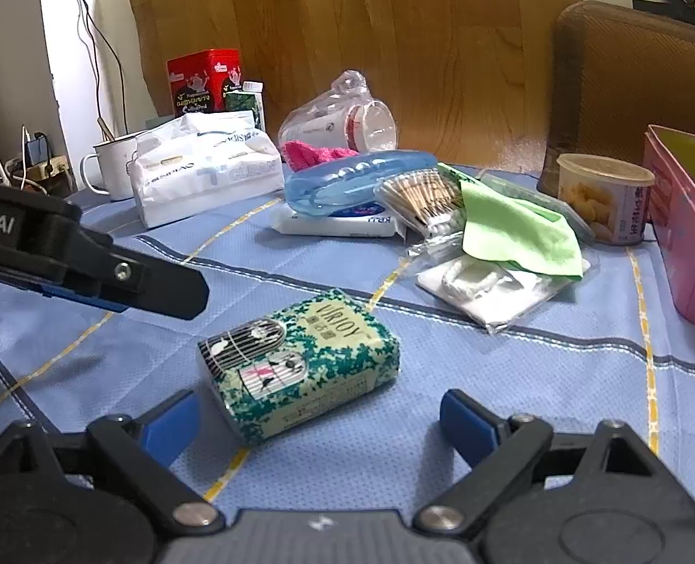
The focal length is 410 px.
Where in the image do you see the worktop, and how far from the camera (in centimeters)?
[438,444], 14.8 centimeters

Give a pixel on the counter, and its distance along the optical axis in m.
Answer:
(562,375), 0.170 m

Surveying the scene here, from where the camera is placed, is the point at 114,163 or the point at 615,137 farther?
the point at 114,163

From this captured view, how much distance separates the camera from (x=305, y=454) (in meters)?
0.149

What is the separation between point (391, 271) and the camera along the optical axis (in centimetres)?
26.3

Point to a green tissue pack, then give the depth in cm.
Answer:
(301, 368), 15.8 cm

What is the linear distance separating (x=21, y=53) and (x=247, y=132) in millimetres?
717

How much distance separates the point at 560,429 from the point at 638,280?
0.476 feet

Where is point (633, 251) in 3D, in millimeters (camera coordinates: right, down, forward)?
(214, -24, 258)

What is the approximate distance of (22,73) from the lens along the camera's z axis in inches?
24.79

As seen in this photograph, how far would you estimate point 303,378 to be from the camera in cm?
15.5

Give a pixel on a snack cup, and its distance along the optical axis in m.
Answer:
(604, 197), 0.265 m

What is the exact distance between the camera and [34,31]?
0.563 metres

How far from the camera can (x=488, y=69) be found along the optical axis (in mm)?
488

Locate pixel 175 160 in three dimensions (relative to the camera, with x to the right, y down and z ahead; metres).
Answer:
(-0.174, -0.126, 0.389)

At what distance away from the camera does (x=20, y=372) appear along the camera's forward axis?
0.196 metres

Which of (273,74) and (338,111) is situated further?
(273,74)

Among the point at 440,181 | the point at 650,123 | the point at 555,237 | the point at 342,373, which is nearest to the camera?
the point at 342,373

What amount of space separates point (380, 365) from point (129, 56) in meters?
0.856

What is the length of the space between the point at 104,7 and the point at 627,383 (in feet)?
3.363

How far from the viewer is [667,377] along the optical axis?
0.155 m
